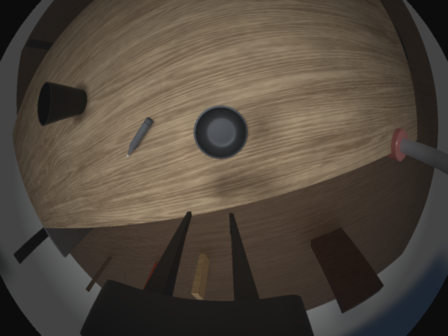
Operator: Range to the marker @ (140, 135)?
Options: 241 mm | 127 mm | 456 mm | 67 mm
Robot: 241 mm
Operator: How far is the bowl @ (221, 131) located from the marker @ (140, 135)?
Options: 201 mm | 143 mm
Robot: 143 mm
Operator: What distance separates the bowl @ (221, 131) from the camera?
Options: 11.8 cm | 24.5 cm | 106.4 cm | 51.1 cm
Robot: 24.5 cm
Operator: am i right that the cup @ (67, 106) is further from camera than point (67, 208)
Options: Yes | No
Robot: No
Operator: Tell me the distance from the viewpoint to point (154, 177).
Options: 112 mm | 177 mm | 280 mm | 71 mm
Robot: 280 mm
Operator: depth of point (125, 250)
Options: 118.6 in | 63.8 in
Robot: 63.8 in
